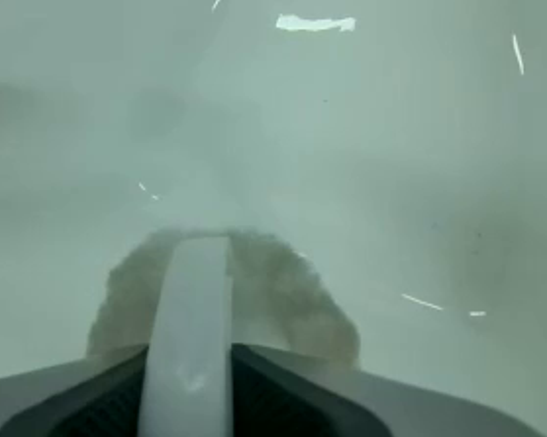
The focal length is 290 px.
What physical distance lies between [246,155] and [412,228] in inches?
7.88

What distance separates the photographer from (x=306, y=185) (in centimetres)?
33.3

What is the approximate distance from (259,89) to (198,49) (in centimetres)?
12.1

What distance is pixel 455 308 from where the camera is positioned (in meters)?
0.281

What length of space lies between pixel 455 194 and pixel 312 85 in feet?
0.666

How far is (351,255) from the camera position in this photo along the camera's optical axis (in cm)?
31.2

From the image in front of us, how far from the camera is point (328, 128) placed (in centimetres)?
33.7

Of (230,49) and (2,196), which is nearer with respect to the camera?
(2,196)

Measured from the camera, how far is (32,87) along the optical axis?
10.84 inches

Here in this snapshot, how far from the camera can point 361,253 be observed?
31.0 centimetres

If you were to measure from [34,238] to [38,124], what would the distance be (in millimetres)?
147

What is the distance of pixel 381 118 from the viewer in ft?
1.064

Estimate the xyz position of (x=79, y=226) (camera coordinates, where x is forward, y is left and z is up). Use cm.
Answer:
(32.0, 23.9, -1.3)

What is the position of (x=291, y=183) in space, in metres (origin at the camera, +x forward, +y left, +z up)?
(0.337, -0.020, 0.039)

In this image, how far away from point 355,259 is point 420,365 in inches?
4.89

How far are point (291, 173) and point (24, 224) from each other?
1.099 ft

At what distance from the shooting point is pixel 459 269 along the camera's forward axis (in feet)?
0.937

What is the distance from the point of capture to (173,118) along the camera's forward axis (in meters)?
0.364

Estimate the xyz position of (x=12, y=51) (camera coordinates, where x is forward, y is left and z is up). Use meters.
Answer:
(0.260, 0.333, 0.219)
